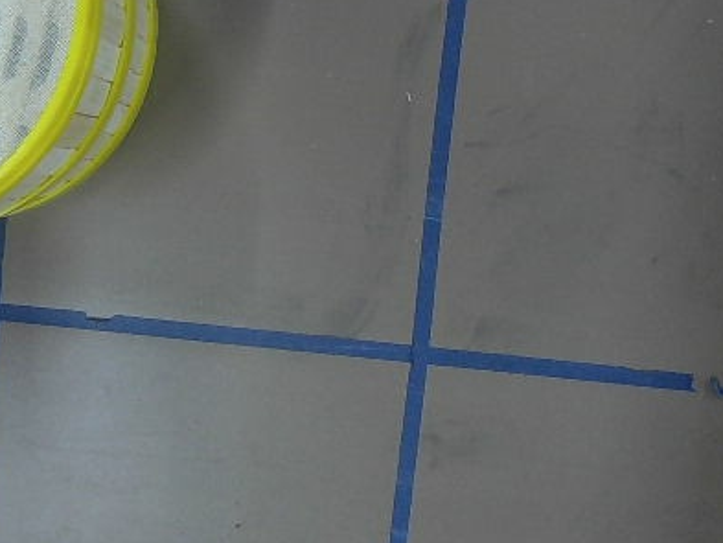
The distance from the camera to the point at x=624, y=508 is 48.5cm.
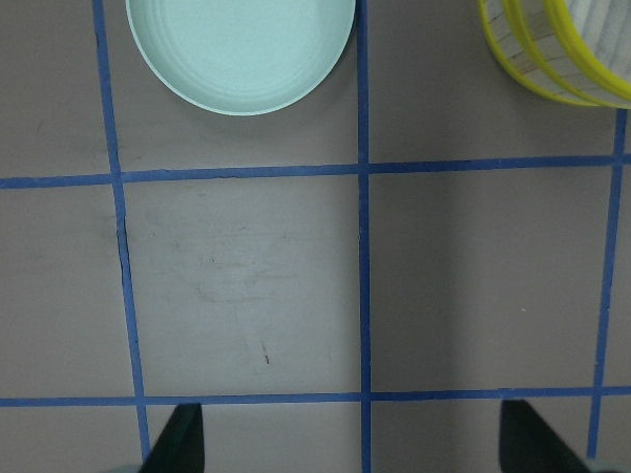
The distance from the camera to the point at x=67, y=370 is 51.5cm.
